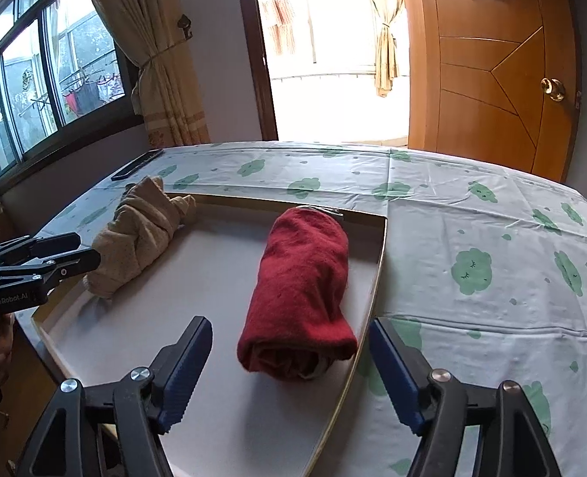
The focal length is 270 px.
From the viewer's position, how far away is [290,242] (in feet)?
0.54

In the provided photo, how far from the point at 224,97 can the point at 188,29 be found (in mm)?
330

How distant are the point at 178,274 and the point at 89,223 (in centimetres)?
25.1

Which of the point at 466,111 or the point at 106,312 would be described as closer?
the point at 106,312

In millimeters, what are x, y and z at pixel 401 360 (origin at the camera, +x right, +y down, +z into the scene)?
(32, 36, 70)

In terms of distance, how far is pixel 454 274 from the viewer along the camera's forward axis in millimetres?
194

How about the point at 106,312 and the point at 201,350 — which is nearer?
the point at 201,350

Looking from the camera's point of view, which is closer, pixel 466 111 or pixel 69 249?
pixel 69 249

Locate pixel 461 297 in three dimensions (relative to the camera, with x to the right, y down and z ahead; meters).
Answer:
(0.130, 0.044, 0.175)

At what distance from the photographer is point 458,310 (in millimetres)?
167

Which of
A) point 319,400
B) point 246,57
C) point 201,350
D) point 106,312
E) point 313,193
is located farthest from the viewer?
point 246,57

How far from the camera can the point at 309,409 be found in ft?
0.42

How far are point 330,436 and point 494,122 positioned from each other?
2.501ft

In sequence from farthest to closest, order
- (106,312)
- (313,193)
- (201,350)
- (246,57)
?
(246,57) → (313,193) → (106,312) → (201,350)

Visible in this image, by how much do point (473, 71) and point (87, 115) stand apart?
1.43 metres

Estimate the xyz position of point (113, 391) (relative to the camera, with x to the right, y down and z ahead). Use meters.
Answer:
(-0.053, 0.044, 0.056)

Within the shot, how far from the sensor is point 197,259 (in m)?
0.24

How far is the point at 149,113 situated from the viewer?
787 millimetres

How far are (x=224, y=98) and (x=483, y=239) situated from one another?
1.00m

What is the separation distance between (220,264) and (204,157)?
0.32m

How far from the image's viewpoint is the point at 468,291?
17.8cm

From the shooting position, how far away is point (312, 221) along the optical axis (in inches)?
7.24

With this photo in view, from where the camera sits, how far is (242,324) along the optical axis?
0.18m
